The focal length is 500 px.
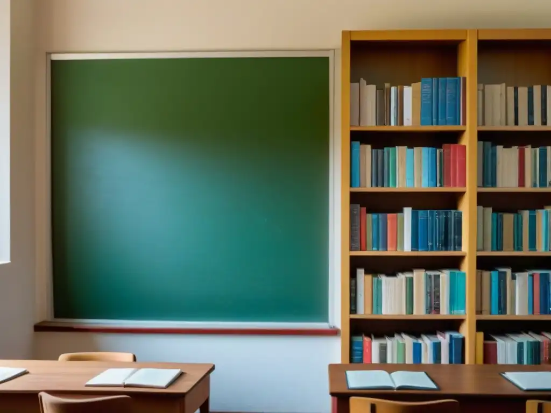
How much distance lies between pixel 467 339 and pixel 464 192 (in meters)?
0.98

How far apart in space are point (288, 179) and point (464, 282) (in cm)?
143

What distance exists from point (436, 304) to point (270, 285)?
46.7 inches

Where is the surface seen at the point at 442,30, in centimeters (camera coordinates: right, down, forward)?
(112, -118, 338)

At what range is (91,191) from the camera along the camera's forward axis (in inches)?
151

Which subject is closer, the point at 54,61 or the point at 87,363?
the point at 87,363

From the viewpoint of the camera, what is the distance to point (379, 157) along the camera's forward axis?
346cm

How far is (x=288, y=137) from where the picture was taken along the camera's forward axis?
12.2ft

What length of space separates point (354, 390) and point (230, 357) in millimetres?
1578

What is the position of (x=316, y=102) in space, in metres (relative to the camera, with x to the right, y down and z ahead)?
(0.30, -0.76, 3.72)

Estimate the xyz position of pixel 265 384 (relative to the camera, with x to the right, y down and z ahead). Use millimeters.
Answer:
(-74, 1317, 3729)

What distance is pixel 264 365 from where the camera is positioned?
3.73 m

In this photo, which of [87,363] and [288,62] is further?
[288,62]

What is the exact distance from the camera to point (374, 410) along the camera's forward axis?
2199 millimetres

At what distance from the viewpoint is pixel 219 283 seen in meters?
3.78

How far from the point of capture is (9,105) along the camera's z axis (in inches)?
139

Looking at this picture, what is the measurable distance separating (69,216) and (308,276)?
73.8 inches

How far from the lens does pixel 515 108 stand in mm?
3441

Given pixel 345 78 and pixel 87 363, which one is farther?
pixel 345 78

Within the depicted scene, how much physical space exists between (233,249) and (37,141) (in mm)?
1709

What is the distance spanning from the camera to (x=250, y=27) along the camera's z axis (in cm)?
374
